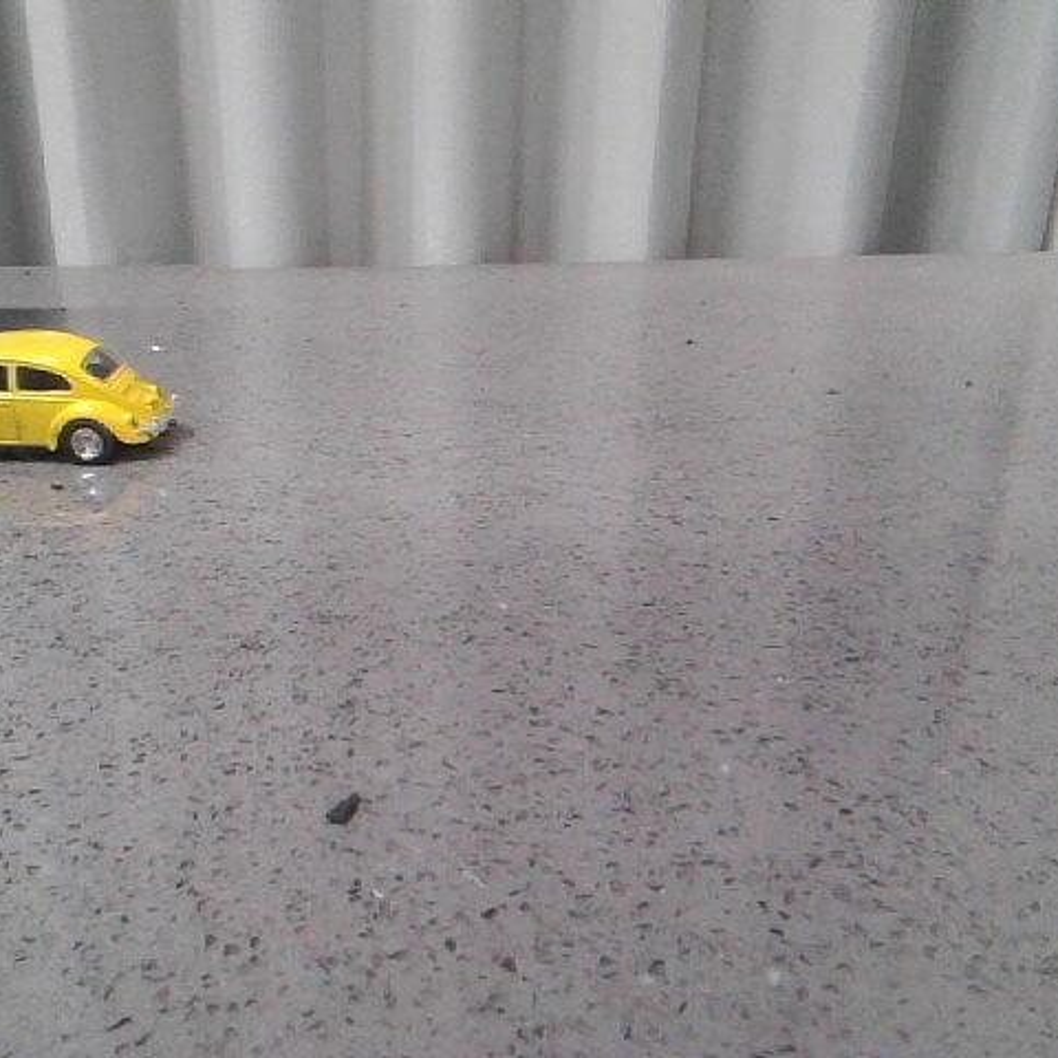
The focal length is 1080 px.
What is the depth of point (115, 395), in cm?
38.6
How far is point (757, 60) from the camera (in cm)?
72.6
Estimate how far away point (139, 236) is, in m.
0.749
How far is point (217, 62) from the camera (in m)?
0.695
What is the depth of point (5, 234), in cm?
79.8
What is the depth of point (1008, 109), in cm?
68.7
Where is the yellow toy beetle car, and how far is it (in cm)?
(65, 391), 37.9 cm
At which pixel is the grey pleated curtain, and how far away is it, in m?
(113, 131), 0.716 m
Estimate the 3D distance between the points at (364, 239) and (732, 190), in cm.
26.3
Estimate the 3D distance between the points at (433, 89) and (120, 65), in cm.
20.8
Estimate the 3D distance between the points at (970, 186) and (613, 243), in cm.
24.0
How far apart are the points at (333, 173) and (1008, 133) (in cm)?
43.7
